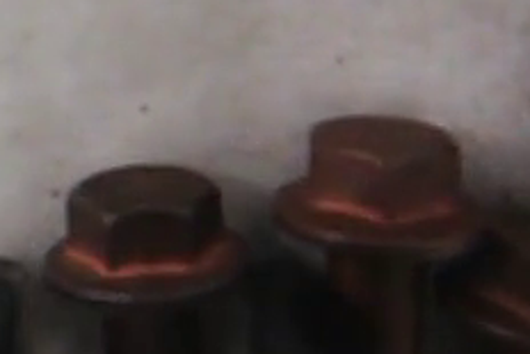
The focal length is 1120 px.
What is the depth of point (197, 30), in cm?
11.6
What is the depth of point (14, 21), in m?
0.117
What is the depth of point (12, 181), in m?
0.118
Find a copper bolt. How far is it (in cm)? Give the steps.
Location: (380, 204)
Opposite edges: (274, 200), (442, 261)
Span in pixels = √((442 − 274)² + (261 − 200)²) = 179 px
Real span ≈ 1.6 cm
Distance from the camera = focal length × real span / span in pixels = 1120 × 1.6 / 179 = 10.0 cm
